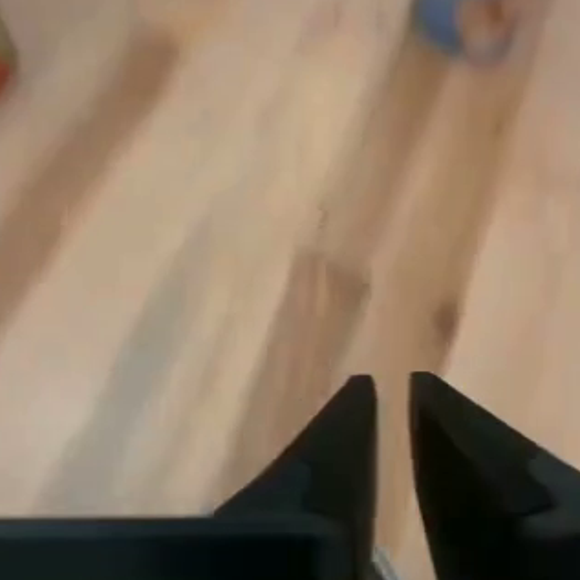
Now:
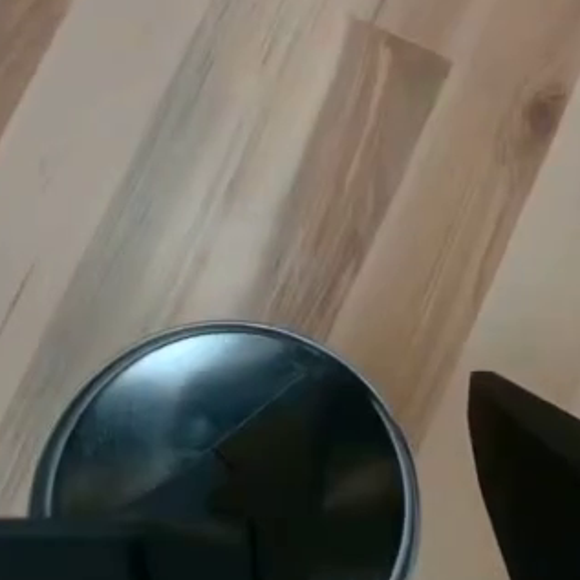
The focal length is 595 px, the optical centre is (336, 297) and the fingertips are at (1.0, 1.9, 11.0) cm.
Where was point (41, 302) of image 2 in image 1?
[23, 491]
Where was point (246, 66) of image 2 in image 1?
[216, 282]
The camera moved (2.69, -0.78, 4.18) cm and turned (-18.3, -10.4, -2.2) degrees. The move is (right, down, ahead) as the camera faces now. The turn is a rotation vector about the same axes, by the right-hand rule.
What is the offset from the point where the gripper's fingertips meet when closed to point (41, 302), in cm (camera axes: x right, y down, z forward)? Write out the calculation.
In image 1: (23, 491)
Lens distortion: small
Corrected for the turn = (23, 491) rotated by (18.3, 10.4, 2.2) degrees = (158, 279)
Parallax in x = 158 - 41 = 117 px
Pixels from centre = 158 - 336 = -178 px
Depth = (focal length * move right - pixels from centre * move ahead) / parallax = (595 * 2.69 - (-178) * 4.18) / 117 = (1600.55 - (-744.04)) / 117 = 2344.59 / 117 = 20.0 cm
Right of the camera = (x - centre x) * depth / focal length = (41 - 336) * 20.0 / 595 = -9.9 cm
Down from the camera = (y - centre y) * depth / focal length = (302 - 297) * 20.0 / 595 = 0.2 cm
From the fingertips = (right, down, depth) - fingertips = (-9.9, 0.2, 20.0) - (1.0, 1.9, 11.0) = (-10.9, -1.7, 9.0) cm
Is that point where the fingertips would close? no
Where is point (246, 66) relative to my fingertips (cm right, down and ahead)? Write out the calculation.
In image 1: (216, 282)
Lens distortion: small
Corrected for the turn = (216, 282) rotated by (18.3, 10.4, 2.2) degrees = (327, 83)
Parallax in x = 327 - 246 = 81 px
Pixels from centre = 327 - 336 = -9 px
Depth = (focal length * move right - pixels from centre * move ahead) / parallax = (595 * 2.69 - (-9) * 4.18) / 81 = (1600.55 - (-37.62)) / 81 = 1638.17 / 81 = 20.2 cm
Right of the camera = (x - centre x) * depth / focal length = (246 - 336) * 20.2 / 595 = -3.1 cm
Down from the camera = (y - centre y) * depth / focal length = (66 - 297) * 20.2 / 595 = -7.8 cm
From the fingertips = (right, down, depth) - fingertips = (-3.1, -7.8, 20.2) - (1.0, 1.9, 11.0) = (-4.1, -9.7, 9.2) cm
Is that point where the fingertips would close? no
